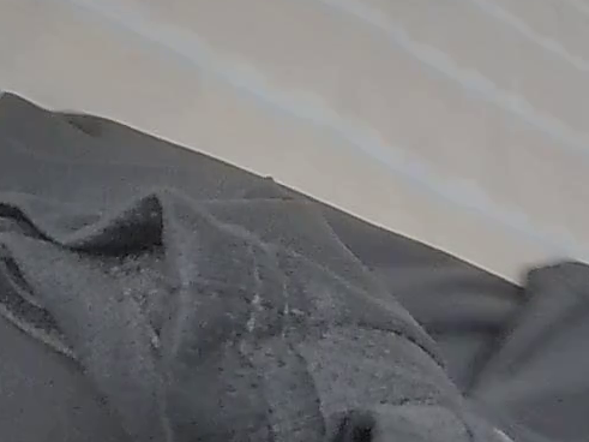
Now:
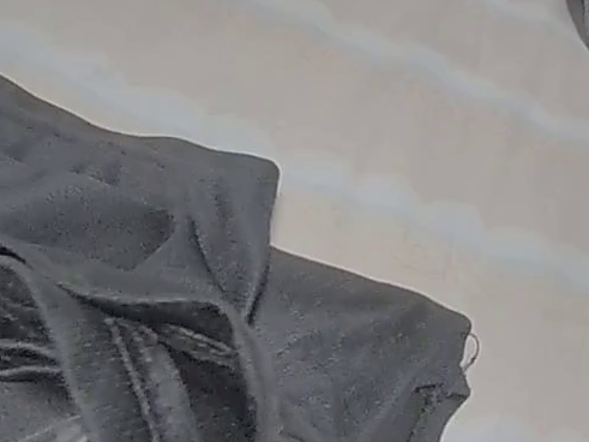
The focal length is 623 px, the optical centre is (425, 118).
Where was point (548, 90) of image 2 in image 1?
out of view
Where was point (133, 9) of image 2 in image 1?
out of view
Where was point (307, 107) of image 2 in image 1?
out of view
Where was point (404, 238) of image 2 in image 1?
out of view
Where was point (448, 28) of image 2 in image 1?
out of view
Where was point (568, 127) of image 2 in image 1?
out of view
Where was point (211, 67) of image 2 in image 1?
out of view
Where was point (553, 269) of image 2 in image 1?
out of view
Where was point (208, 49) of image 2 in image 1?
out of view
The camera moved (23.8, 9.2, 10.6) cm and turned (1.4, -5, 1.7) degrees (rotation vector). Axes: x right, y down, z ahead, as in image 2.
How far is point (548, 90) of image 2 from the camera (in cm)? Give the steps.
In image 1: out of view, so can't triangulate
Estimated depth ≈ 30.9 cm
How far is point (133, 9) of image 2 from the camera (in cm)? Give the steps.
In image 1: out of view, so can't triangulate
Estimated depth ≈ 22.0 cm
